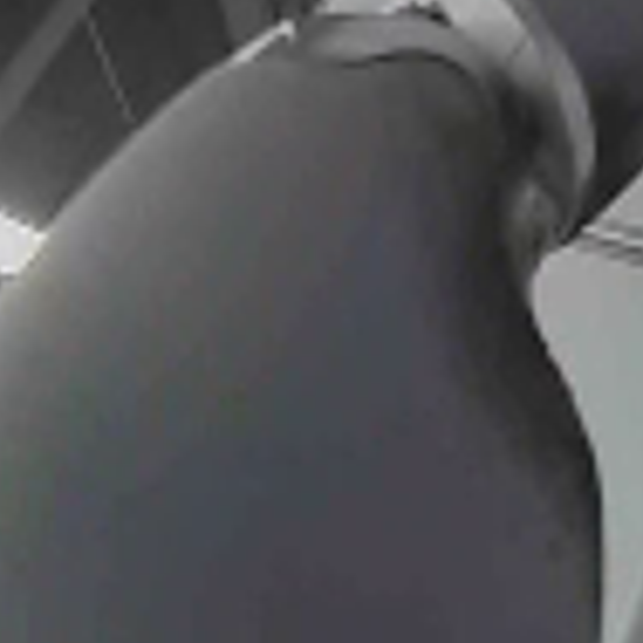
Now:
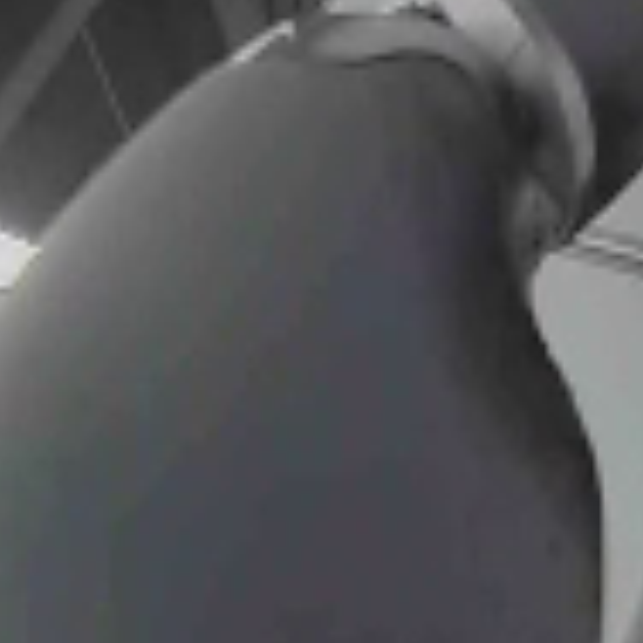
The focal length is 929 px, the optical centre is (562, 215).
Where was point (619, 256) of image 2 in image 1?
[616, 243]
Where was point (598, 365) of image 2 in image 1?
[597, 363]
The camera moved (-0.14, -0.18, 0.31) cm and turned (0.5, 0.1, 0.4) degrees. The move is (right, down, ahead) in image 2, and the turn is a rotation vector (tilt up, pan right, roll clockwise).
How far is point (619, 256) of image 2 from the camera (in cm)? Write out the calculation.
In image 1: (616, 243)
Lens distortion: too large to triangulate
Depth ≈ 132.9 cm
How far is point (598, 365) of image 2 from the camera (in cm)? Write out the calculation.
In image 1: (597, 363)
Lens distortion: too large to triangulate
Depth ≈ 126.6 cm
